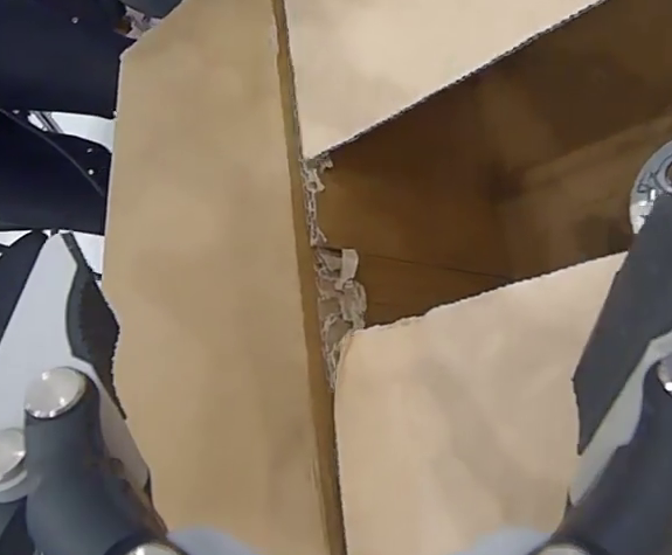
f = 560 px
How much more depth does the point at [372, 161] have than the point at [669, 543]?
(A) 0.12 m (B) 0.18 m
(B) 0.18 m
How much more depth does the point at [253, 464] have than the point at [403, 518]? Roughly is fine.
0.04 m
Find the depth of the point at [264, 335].
(A) 0.21 m (B) 0.45 m
(A) 0.21 m
Can you tell how far the point at [372, 27] is from the camera?
(A) 0.19 m (B) 0.09 m
(A) 0.19 m
Depth of the point at [352, 68] from the viewer?
(A) 0.19 m (B) 0.12 m
(A) 0.19 m
how far is it the point at [372, 161] to the point at [372, 27]
(A) 0.03 m (B) 0.07 m
(B) 0.07 m
The point at [403, 518] is how far from the point at [352, 68]?
(A) 0.14 m (B) 0.24 m
(A) 0.14 m
